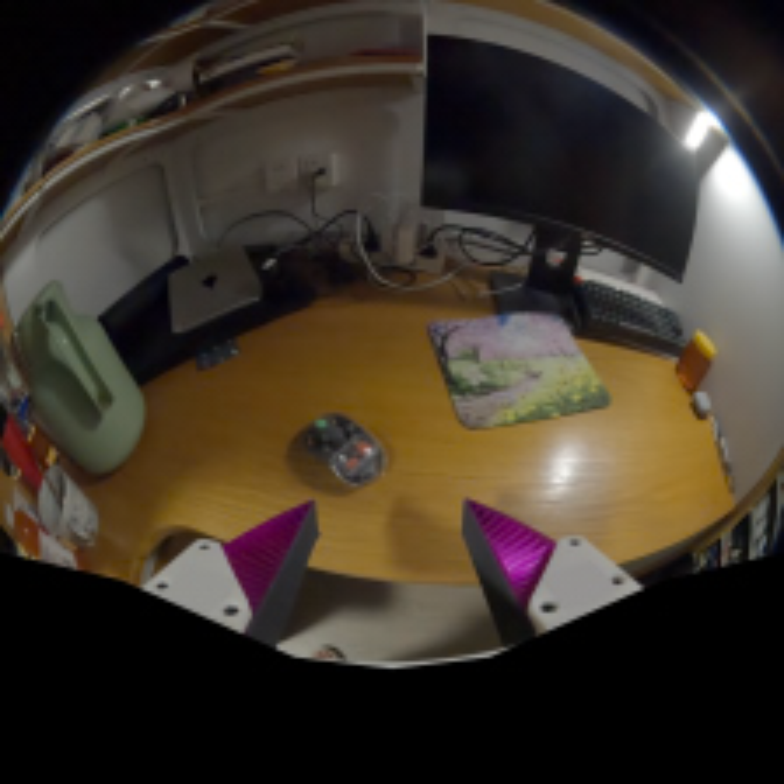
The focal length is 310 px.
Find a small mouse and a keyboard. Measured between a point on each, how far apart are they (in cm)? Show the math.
Small mouse: at (358, 460), depth ≈ 30.7 cm
Keyboard: at (610, 313), depth ≈ 46.6 cm
Difference in the image plane ≈ 50.7 cm
Depth difference = 46.6 - 30.7 = 15.9 cm
Straight-line distance = √(difference in the image plane² + depth difference²) = √(50.7² + 15.9²) = 53.1 cm
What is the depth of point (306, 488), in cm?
30.7
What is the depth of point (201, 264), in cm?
53.5
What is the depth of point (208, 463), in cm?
31.6
